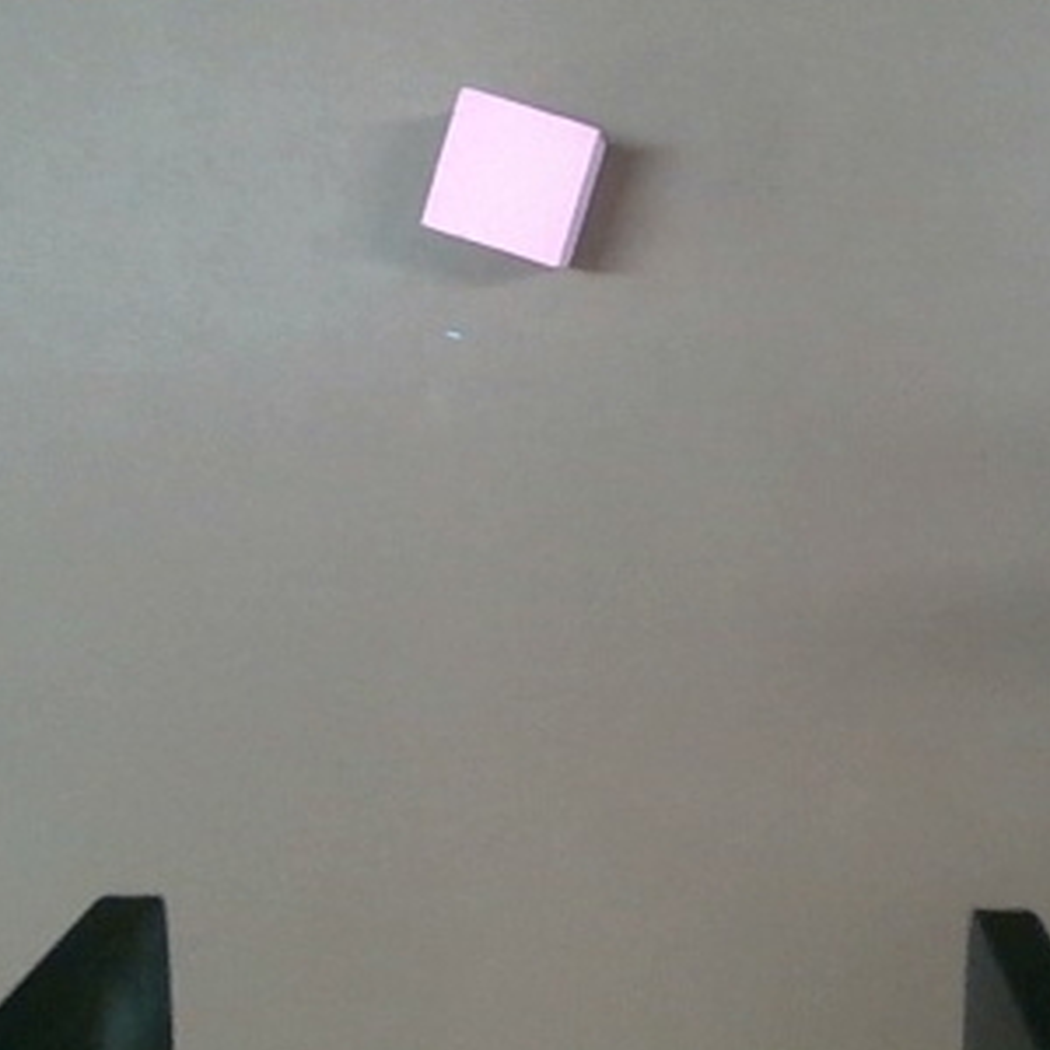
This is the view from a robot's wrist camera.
Q1. Find the true width of the purple block located at (516,169).
A1. 6.2 cm.

